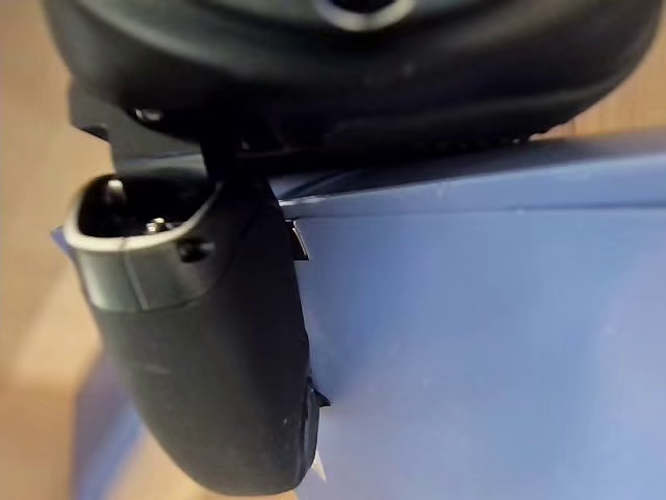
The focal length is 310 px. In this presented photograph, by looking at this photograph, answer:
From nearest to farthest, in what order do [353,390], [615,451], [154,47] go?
[154,47], [615,451], [353,390]

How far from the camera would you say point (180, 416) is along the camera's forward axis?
0.058 metres

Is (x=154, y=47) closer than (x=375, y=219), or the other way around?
(x=154, y=47)

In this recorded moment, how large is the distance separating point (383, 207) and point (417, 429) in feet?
0.218

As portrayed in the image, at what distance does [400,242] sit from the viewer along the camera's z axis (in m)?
0.064

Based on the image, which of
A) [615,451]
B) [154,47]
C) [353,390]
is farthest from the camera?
[353,390]

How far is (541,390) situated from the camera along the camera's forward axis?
0.062 m

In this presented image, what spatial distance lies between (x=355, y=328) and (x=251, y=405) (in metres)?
0.032

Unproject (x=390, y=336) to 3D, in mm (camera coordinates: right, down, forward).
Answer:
(13, 20, 78)

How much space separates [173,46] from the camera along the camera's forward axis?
0.039m

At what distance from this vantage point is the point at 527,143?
57 millimetres

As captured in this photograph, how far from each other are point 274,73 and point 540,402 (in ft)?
0.253

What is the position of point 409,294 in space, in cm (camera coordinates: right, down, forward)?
(1.5, 0.9, 6.9)

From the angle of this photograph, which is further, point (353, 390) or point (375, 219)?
point (353, 390)

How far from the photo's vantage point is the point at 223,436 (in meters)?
0.062

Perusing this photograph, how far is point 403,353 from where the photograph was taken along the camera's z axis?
0.078 m

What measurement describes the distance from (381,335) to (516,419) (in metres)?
0.034

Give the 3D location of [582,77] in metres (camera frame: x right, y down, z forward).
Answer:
(0.036, -0.026, 0.046)

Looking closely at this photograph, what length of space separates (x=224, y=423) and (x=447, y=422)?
0.055 meters

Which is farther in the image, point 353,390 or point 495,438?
point 353,390

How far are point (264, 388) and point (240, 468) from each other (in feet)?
0.065

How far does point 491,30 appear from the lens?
0.040m

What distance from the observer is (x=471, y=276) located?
5.9 cm
